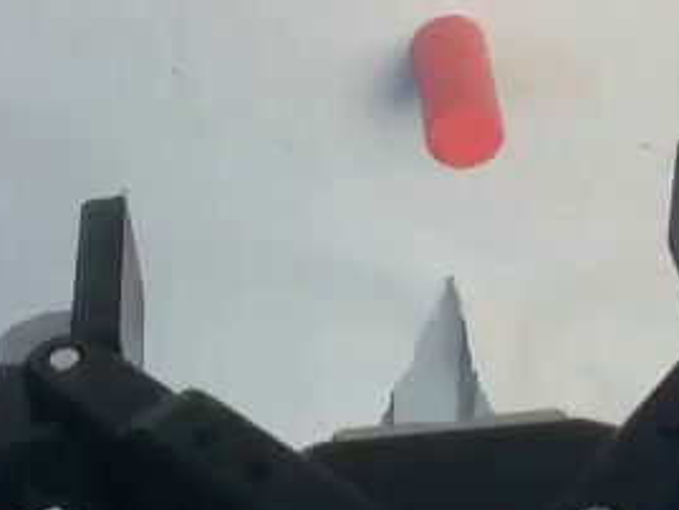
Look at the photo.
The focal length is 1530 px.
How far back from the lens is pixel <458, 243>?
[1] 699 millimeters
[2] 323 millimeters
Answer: [1]
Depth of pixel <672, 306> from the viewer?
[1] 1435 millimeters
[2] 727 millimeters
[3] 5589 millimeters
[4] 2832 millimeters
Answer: [2]
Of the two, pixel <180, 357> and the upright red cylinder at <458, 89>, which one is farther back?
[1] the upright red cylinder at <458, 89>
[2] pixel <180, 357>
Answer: [2]
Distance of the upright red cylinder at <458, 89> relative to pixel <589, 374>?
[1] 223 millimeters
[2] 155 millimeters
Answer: [1]
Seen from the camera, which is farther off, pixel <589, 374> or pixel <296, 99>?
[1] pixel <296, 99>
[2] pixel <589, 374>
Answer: [2]
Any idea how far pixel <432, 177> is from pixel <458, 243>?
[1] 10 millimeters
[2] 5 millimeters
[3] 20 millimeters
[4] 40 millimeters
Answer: [4]
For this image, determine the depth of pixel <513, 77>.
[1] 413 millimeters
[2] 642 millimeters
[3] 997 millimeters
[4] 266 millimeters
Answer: [2]
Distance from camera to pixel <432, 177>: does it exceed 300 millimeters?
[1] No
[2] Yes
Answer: [2]
